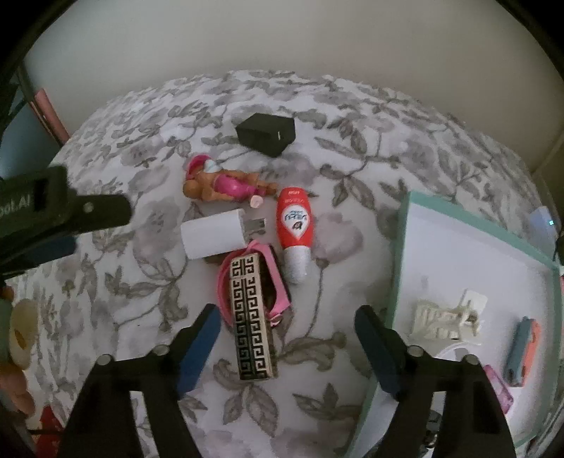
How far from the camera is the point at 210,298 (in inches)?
6.18

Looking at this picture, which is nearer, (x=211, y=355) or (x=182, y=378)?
(x=182, y=378)

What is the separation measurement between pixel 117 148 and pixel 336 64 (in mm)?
440

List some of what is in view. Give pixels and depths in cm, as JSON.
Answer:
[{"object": "black adapter", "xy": [266, 134], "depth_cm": 19.2}, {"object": "white charger", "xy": [215, 238], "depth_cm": 13.8}, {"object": "floral bedspread", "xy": [141, 282], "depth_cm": 16.4}, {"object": "white clip", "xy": [444, 317], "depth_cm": 10.6}, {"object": "teal-rimmed white tray", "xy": [398, 254], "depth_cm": 14.1}, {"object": "gold-and-black patterned case", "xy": [252, 317], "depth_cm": 12.2}]

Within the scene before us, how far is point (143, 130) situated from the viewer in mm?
275

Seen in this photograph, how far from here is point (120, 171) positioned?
23.1 centimetres

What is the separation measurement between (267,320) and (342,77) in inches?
16.69

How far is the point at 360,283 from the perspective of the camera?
0.513ft

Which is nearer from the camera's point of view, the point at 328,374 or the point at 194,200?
the point at 328,374

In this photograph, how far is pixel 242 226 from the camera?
0.142 m

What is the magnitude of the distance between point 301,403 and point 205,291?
0.365 ft

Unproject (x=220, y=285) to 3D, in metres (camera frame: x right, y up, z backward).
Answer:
(-0.046, -0.027, -0.149)

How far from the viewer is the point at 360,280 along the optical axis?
15.7 cm

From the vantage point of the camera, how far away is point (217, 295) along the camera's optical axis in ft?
0.474

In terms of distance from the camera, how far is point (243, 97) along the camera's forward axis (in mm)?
281

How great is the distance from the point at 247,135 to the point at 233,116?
78 millimetres

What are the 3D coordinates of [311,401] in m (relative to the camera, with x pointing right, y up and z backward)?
(0.018, -0.107, -0.123)

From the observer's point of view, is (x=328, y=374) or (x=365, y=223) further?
(x=365, y=223)
